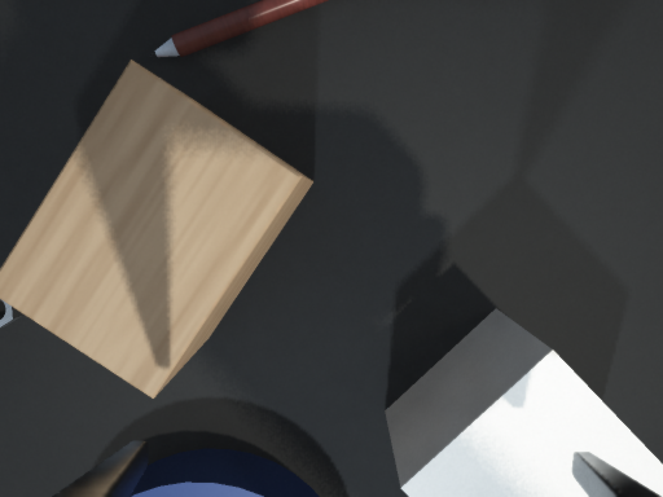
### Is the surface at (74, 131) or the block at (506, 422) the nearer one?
the block at (506, 422)

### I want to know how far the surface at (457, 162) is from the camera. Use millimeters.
193 millimeters

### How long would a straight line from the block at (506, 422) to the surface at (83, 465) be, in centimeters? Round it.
15 centimeters

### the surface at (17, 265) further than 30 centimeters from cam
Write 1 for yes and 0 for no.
0

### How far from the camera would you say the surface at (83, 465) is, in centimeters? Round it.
21 centimeters

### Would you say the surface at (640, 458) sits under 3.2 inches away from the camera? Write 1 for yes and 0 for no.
0

